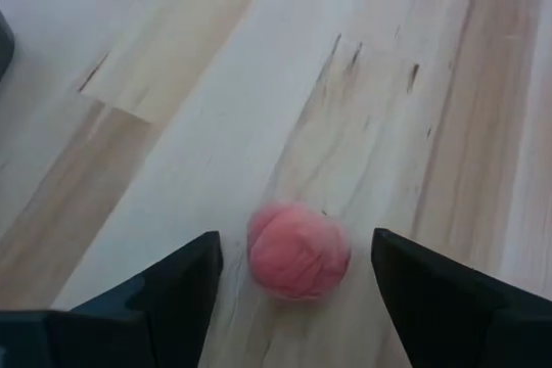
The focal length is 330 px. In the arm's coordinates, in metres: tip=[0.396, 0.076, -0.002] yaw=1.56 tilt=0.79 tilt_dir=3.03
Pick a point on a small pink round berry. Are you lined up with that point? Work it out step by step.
Small pink round berry: pixel (296, 250)
Going straight down, the gripper lands at: (293, 245)
Offset right in the image ~ -0.002 m
Offset up in the image ~ -0.006 m
Image right, in the arm's axes = (cos(yaw), sin(yaw)) = (cos(1.56), sin(1.56)) = (0.011, 1.000)
Image up, in the arm's axes = (-sin(yaw), cos(yaw)) = (-1.000, 0.011)
Move = offset right * image right + offset up * image up = -0.002 * (0.011, 1.000) + (-0.006) * (-1.000, 0.011) = (0.006, -0.002) m
Target = tip + move = (0.396, 0.076) + (0.006, -0.002) = (0.402, 0.074) m
Distance to move = sqrt(0.006**2 + (-0.002)**2) = 0.006 m
Lined up (within 0.02 m)? 0.006 < 0.02, so yes
